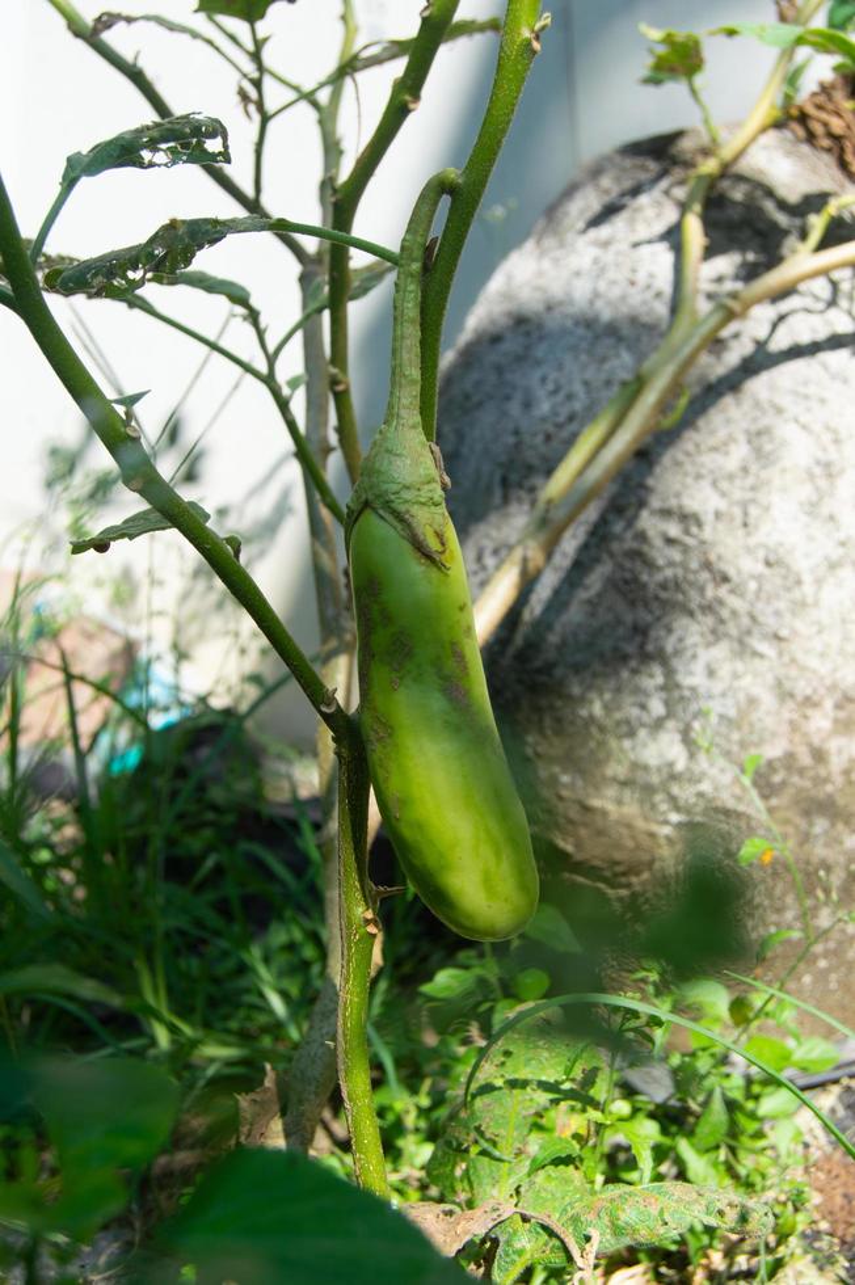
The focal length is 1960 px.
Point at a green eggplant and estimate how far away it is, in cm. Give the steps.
Position in the image: (430, 662)
Edge pixels: (425, 190), (467, 935)
Size in the image = √((467 − 425)² + (935 − 190)²) = 746 px
Real size ≈ 23.2 cm
Distance from the camera = focal length × real size / size in the image = 1960 × 23.2 / 746 = 61.0 cm
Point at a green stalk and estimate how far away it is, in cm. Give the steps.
Position in the image: (357, 969)
Edge pixels: (353, 721), (369, 1189)
Size in the image = √((369 − 353)² + (1189 − 721)²) = 468 px
Real size ≈ 16.3 cm
Distance from the camera = focal length × real size / size in the image = 1960 × 16.3 / 468 = 68.3 cm
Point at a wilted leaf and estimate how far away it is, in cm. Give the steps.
Position in the image: (664, 1214)
Edge pixels: (567, 1217), (769, 1212)
Size in the image = √((769 − 567)² + (1217 − 1212)²) = 202 px
Real size ≈ 7.7 cm
Distance from the camera = focal length × real size / size in the image = 1960 × 7.7 / 202 = 74.7 cm
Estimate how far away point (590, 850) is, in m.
1.015
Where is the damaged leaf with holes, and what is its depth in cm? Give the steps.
Position in the image: (150, 257)
Edge pixels: (47, 289), (276, 220)
Size in the image = √((276 − 47)² + (289 − 220)²) = 239 px
Real size ≈ 7.9 cm
Distance from the camera = focal length × real size / size in the image = 1960 × 7.9 / 239 = 64.8 cm
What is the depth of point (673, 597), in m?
1.041
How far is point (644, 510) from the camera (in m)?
1.072
